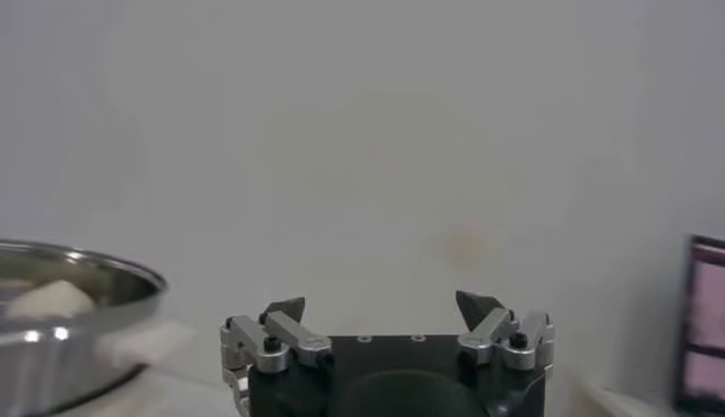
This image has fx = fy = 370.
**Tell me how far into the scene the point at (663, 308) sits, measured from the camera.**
0.623 metres

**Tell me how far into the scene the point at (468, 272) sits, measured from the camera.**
0.640 metres

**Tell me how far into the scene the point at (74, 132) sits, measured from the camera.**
0.682 metres

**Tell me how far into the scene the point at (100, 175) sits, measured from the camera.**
0.677 metres

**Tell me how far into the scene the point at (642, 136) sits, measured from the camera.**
0.633 metres

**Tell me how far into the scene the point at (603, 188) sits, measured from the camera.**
0.634 metres

